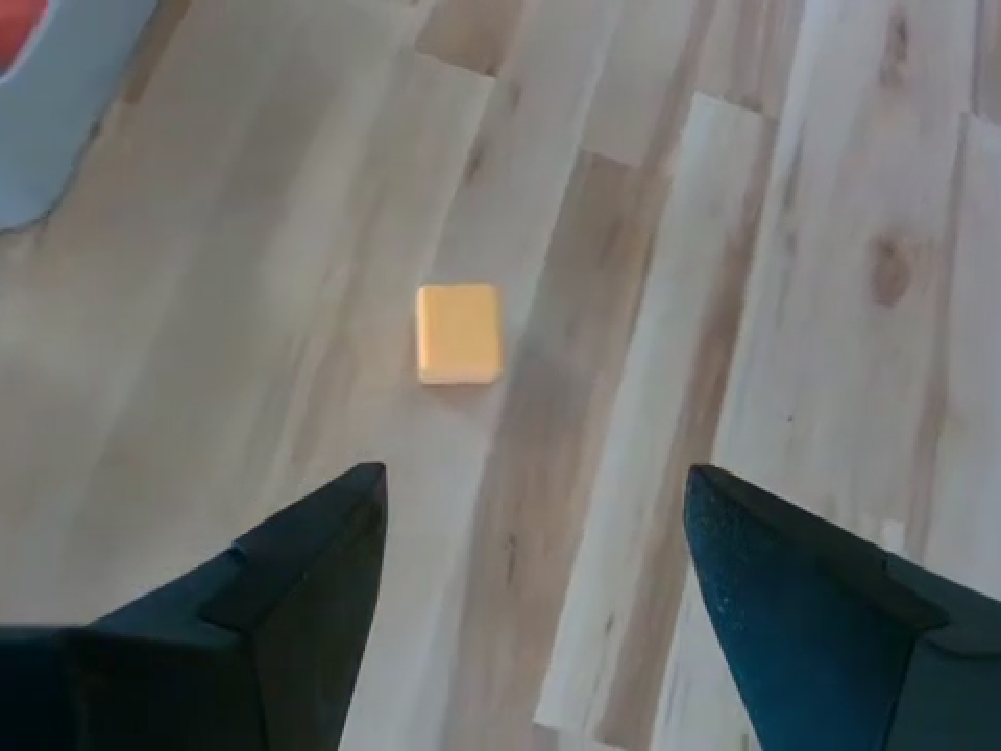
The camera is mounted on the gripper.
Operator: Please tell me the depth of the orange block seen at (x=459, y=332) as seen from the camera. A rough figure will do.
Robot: 24 cm.
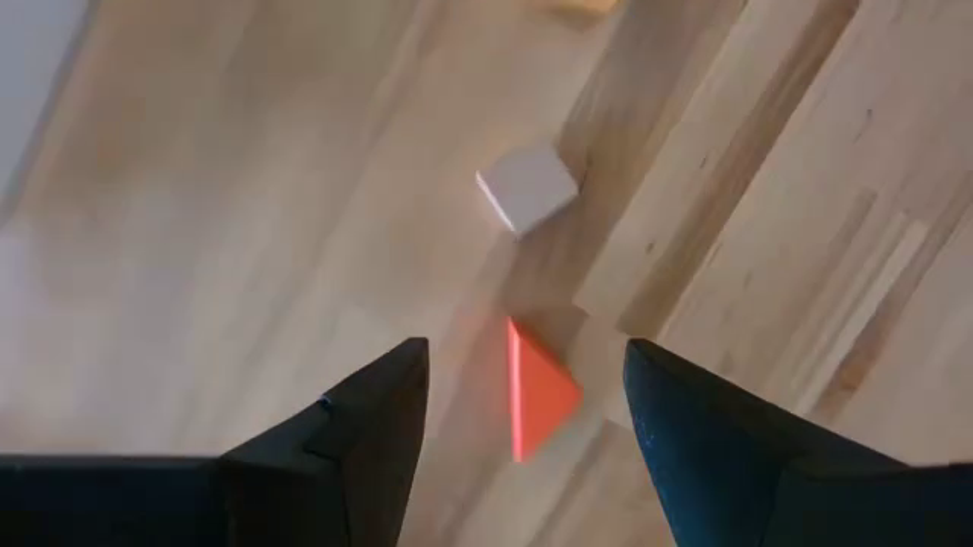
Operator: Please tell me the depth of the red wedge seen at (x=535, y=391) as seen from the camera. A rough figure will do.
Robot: 21 cm.
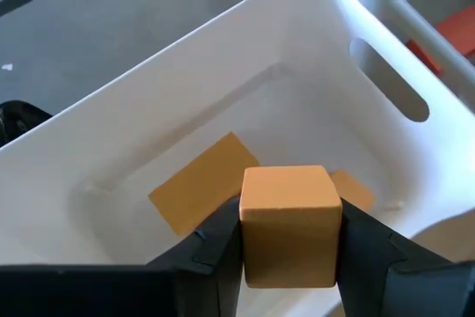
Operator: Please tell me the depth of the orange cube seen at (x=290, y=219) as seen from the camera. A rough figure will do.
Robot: 8 cm.
